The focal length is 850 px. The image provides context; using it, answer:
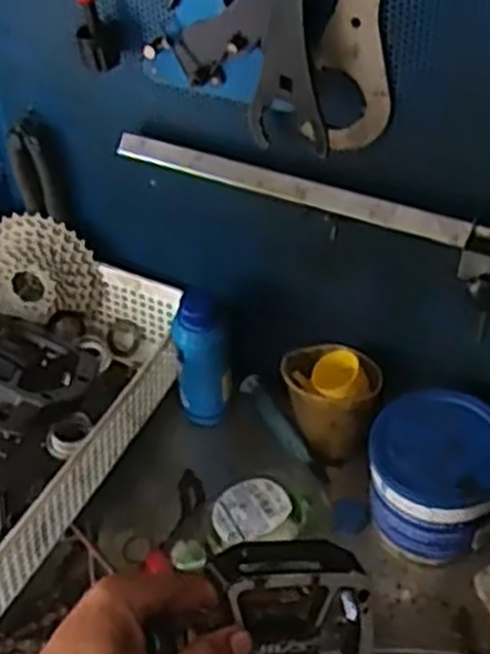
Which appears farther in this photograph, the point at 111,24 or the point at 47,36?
the point at 47,36

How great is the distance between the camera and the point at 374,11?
51.7 cm

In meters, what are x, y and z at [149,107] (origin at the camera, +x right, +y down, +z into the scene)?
(-0.075, -0.172, 0.657)

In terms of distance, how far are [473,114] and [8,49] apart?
38.6 cm

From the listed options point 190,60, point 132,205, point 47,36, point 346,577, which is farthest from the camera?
point 132,205

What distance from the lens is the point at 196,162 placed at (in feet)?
2.083

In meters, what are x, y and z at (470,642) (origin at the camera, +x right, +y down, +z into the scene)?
(0.166, 0.232, 0.646)

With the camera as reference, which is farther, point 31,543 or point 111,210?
point 111,210

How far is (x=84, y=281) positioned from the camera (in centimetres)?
79.2

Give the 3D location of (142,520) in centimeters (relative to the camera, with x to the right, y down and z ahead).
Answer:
(-8.7, 16.3, 72.4)

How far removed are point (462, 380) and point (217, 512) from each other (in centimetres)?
22.4

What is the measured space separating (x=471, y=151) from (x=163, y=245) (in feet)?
0.958

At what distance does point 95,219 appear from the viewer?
0.760m

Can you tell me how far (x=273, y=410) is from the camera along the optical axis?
2.544 feet

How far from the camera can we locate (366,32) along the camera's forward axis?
1.734 feet

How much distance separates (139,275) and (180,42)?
10.08 inches

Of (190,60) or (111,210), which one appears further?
(111,210)

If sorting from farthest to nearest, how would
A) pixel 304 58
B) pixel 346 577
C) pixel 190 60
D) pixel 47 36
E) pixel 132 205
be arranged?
pixel 132 205
pixel 47 36
pixel 190 60
pixel 304 58
pixel 346 577

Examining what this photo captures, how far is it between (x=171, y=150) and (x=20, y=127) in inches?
6.25

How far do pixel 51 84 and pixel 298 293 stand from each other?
277 millimetres

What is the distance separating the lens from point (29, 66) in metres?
0.691

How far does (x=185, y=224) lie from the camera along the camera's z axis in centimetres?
70.9

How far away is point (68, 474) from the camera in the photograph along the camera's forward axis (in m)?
0.635
